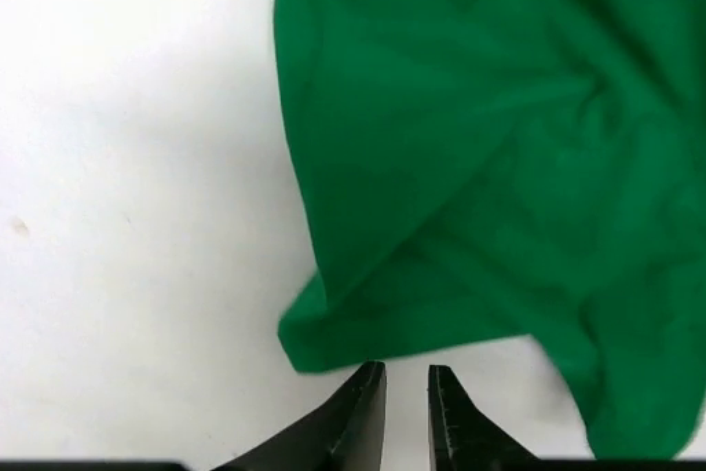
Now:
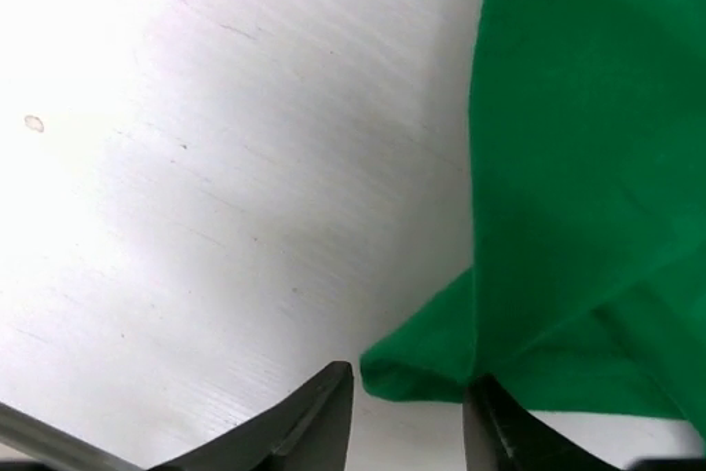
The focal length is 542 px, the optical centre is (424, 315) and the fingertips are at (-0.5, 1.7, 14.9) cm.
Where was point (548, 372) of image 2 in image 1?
[423, 317]
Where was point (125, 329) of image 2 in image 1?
[112, 376]
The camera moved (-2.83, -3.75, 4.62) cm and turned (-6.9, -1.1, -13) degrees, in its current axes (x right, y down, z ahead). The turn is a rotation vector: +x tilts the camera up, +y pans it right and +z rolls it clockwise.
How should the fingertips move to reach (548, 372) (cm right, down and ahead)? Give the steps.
Match in image 1: (423, 317)
Lens distortion: small
Corrected for the turn = (423, 317) rotated by (6.9, 1.1, 13) degrees = (440, 253)
Shift in y = 253 − 372 = -119 px
Pixels from centre = 253 − 315 = -62 px
Depth = (focal length × move down − pixels from centre × move ahead) / shift = (542 × (-3.75) − (-62) × 4.62) / (-119) = (-2032.5 − (-286.44)) / (-119) = -1746.06 / (-119) = 14.7 cm
Right of the camera = (x − centre x) × depth / focal length = (548 − 424) × 14.7 / 542 = 3.4 cm
Down from the camera = (y − centre y) × depth / focal length = (372 − 315) × 14.7 / 542 = 1.5 cm
Offset = (right, down, depth) − fingertips = (3.4, 1.5, 14.7) − (-0.5, 1.7, 14.9) = (3.9, -0.2, -0.2) cm
Is that point where the fingertips would close? maybe
